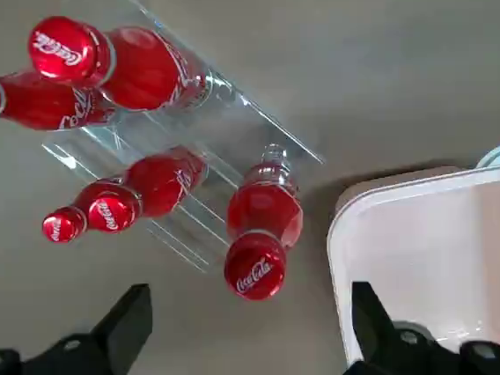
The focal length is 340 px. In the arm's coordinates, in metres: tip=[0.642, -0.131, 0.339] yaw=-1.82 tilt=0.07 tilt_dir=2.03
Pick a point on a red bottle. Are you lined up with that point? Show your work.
Red bottle: at (134, 64)
Spot straight below the gripper: (254, 284)
Offset right in the picture ≈ -0.066 m
Offset up in the picture ≈ 0.103 m
Picture right, in the arm's axes = (cos(yaw), sin(yaw)) = (cos(-1.82), sin(-1.82)) = (-0.247, -0.969)
Picture up, in the arm's axes = (-sin(yaw), cos(yaw)) = (0.969, -0.247)
Move = offset right × picture right + offset up × picture up = -0.066 × (-0.247, -0.969) + 0.103 × (0.969, -0.247) = (0.116, 0.039) m
New position = tip + move = (0.642, -0.131) + (0.116, 0.039) = (0.758, -0.092) m
Length of the move = √(0.116² + 0.039²) = 0.122 m
Lined up (within 0.02 m)? 0.122 ≥ 0.02, so no
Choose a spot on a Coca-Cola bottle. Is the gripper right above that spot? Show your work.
Coca-Cola bottle: at (158, 181)
Spot straight below the gripper: (254, 284)
Offset right in the picture ≈ -0.088 m
Offset up in the picture ≈ 0.023 m
Picture right, in the arm's axes = (cos(yaw), sin(yaw)) = (cos(-1.82), sin(-1.82)) = (-0.247, -0.969)
Picture up, in the arm's axes = (-sin(yaw), cos(yaw)) = (0.969, -0.247)
Move = offset right × picture right + offset up × picture up = -0.088 × (-0.247, -0.969) + 0.023 × (0.969, -0.247) = (0.044, 0.080) m
New position = tip + move = (0.642, -0.131) + (0.044, 0.080) = (0.686, -0.051) m
Length of the move = √(0.044² + 0.080²) = 0.091 m
Lined up (within 0.02 m)? 0.091 ≥ 0.02, so no
